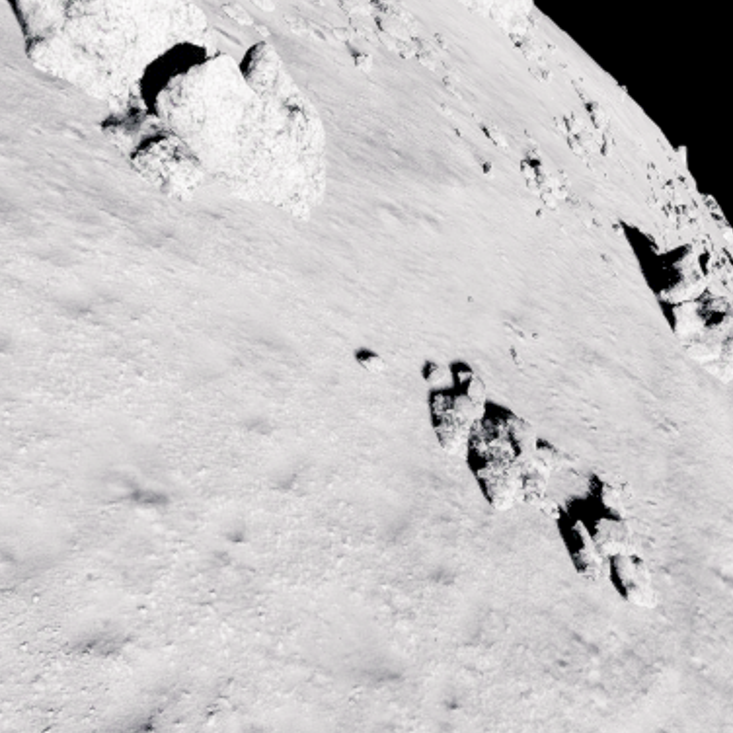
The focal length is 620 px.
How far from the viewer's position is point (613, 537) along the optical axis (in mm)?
14142

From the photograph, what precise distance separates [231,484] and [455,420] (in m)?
5.85

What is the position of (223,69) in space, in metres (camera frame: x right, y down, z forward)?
(-2.77, -5.79, 12.45)

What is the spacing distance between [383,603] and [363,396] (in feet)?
14.0

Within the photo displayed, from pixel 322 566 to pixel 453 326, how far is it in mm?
8566

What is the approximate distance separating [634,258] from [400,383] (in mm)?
21400

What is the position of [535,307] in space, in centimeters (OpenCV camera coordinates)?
(551, -189, 2016)

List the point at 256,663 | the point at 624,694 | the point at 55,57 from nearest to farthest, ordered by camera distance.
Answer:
the point at 256,663
the point at 624,694
the point at 55,57

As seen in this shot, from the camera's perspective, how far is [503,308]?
18.8 metres

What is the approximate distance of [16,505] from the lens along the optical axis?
748 cm

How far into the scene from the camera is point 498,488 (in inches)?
509

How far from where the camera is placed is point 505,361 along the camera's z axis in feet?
55.9

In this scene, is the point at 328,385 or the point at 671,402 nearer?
the point at 328,385

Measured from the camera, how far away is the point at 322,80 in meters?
20.1

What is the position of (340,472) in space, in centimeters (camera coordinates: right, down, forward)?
(-44, 189, 1096)

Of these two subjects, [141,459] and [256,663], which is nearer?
[256,663]

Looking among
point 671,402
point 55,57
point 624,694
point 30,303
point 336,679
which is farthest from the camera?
point 671,402

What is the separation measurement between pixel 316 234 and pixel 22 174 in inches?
246

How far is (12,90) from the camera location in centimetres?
1193

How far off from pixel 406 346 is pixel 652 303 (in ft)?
59.9

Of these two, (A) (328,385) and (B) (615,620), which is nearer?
(A) (328,385)

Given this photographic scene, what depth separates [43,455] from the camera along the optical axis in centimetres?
804

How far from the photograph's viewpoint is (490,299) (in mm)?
18578
